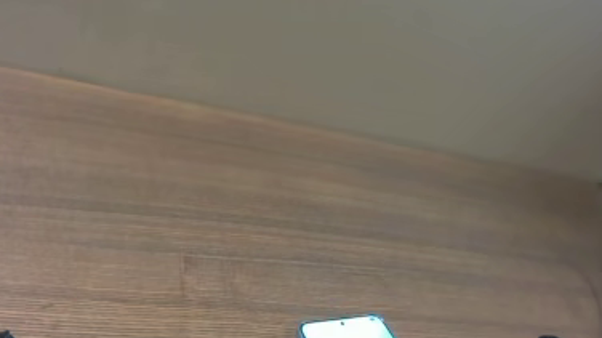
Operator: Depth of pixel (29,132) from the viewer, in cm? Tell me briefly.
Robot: From the viewpoint of this photo, pixel (29,132) is 45.5 cm away.
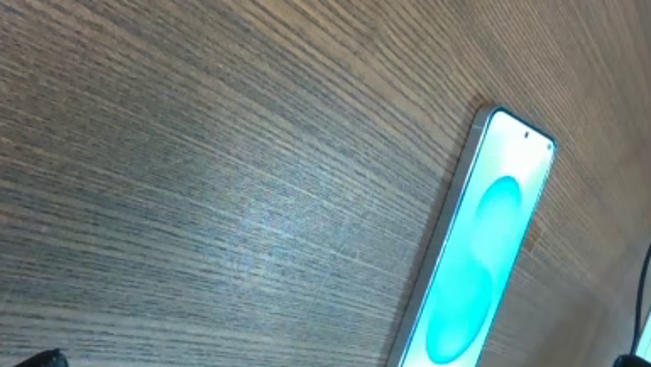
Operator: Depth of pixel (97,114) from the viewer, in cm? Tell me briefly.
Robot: From the viewpoint of this photo, pixel (97,114) is 12.7 cm away.
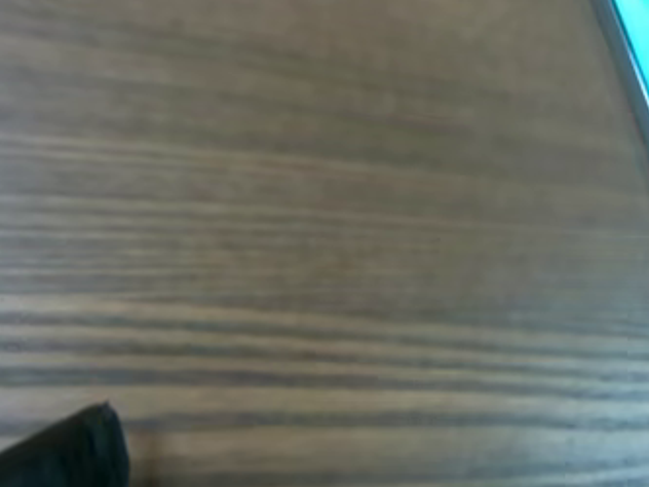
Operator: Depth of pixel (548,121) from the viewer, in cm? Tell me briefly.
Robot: From the viewpoint of this photo, pixel (548,121) is 17.8 cm away.
